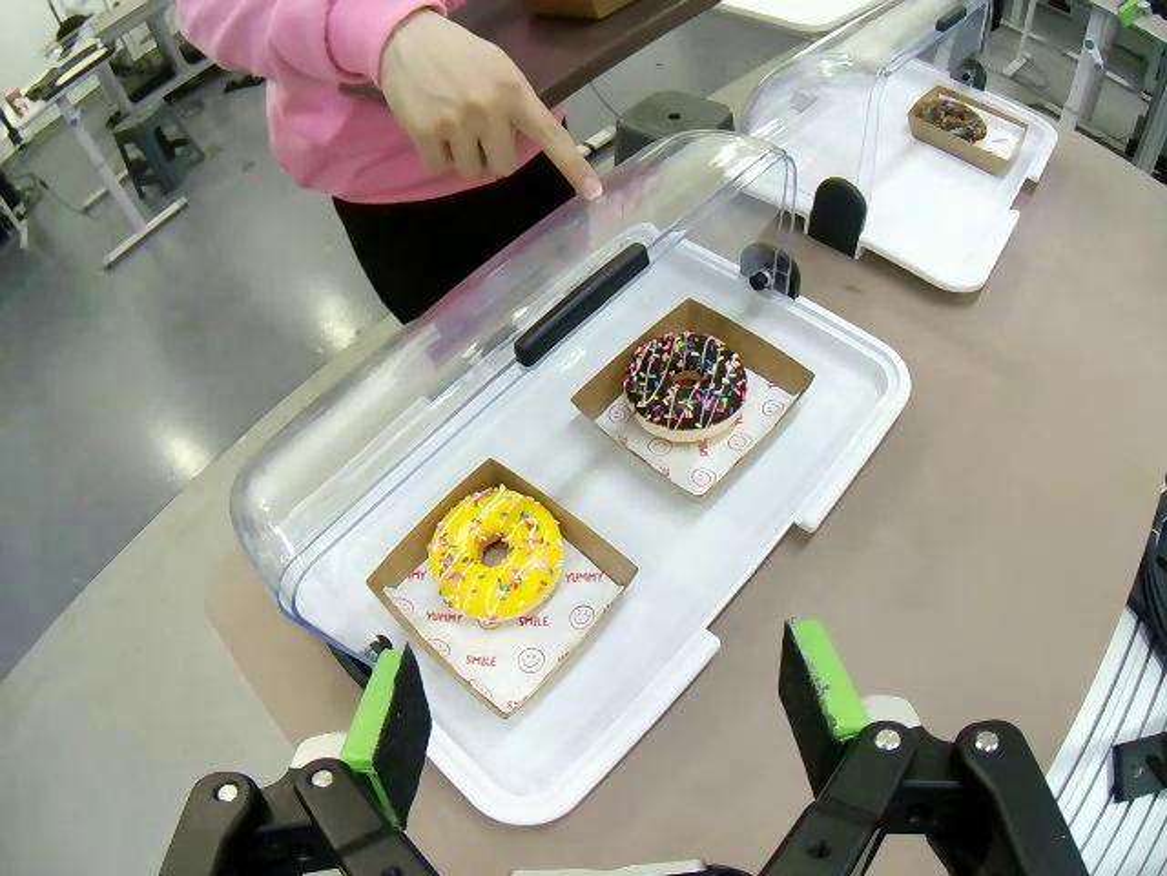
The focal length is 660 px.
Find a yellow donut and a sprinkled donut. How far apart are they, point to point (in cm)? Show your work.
Yellow donut: at (504, 592), depth ≈ 42.2 cm
Sprinkled donut: at (682, 378), depth ≈ 48.8 cm
Offset across the image ≈ 19.2 cm
Depth offset = 48.8 - 42.2 = 6.6 cm
Total distance = √(offset across the image² + depth offset²) = √(19.2² + 6.6²) = 20.3 cm
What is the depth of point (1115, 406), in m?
0.471
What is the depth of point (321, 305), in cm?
197.0
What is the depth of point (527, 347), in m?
0.317
